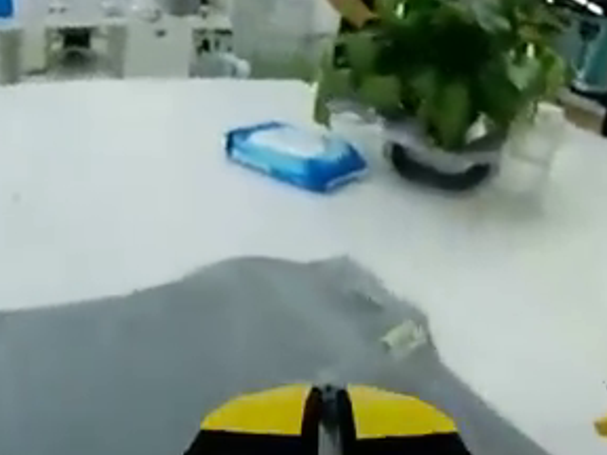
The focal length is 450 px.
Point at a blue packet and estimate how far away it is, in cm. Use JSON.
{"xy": [312, 161], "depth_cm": 54.3}
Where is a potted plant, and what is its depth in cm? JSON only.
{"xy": [454, 68], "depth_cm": 51.6}
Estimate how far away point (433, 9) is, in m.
0.53
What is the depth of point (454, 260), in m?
0.45
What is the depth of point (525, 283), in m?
0.42
